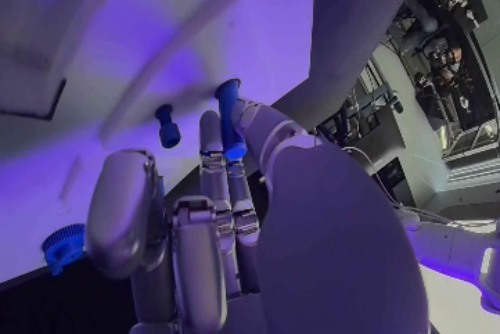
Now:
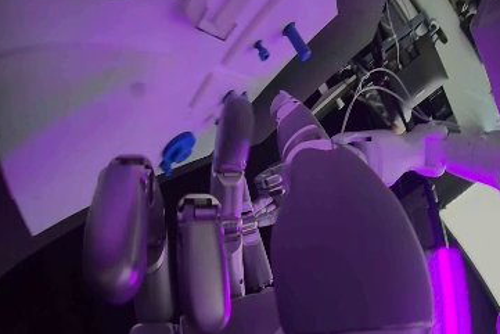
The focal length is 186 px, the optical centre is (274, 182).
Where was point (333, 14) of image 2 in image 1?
[302, 78]
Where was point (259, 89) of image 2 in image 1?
[188, 167]
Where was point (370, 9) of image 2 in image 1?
[347, 75]
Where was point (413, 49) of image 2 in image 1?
[373, 118]
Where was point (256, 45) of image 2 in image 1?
[160, 113]
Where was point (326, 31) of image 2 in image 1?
[289, 97]
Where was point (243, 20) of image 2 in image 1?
[120, 64]
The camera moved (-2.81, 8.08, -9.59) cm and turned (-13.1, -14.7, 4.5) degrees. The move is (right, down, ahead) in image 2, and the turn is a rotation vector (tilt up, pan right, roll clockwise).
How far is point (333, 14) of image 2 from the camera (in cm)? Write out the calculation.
Match in image 1: (302, 78)
Lens distortion: too large to triangulate
Estimated depth ≈ 26.4 cm
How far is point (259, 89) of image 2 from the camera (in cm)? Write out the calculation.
Match in image 1: (188, 167)
Lens distortion: too large to triangulate
Estimated depth ≈ 35.1 cm
